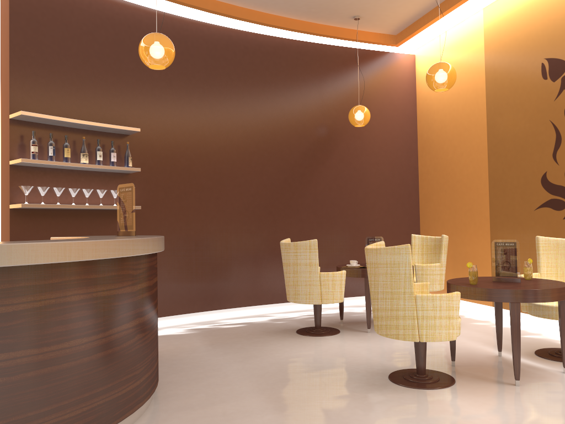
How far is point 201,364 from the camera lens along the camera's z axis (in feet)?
13.6

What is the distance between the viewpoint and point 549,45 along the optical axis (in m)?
5.27

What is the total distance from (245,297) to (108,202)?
2.16 m

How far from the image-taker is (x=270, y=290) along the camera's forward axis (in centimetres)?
664

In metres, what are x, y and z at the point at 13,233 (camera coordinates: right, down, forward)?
(-2.59, 0.20, 4.71)

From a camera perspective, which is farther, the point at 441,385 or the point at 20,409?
the point at 441,385

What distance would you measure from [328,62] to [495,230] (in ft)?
10.8

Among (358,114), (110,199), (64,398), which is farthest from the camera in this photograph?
(358,114)

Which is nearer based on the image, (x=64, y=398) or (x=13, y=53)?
(x=64, y=398)

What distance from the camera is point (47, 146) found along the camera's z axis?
191 inches

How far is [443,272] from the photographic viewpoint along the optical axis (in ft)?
19.3

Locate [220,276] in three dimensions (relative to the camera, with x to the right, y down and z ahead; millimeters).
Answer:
(-792, 834, 6298)

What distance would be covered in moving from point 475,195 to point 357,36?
285 centimetres

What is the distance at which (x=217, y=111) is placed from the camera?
20.8ft

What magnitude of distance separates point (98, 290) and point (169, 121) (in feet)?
12.3

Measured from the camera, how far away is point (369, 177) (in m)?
7.33

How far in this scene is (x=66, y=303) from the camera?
2.40m

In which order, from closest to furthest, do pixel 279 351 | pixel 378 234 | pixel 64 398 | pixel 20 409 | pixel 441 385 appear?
pixel 20 409 < pixel 64 398 < pixel 441 385 < pixel 279 351 < pixel 378 234

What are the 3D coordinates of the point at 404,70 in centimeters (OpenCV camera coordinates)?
(189, -220, 759)

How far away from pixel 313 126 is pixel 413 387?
14.4 feet

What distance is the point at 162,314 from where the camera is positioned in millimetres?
5828

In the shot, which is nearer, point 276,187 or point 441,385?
point 441,385

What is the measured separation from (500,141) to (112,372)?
5173mm
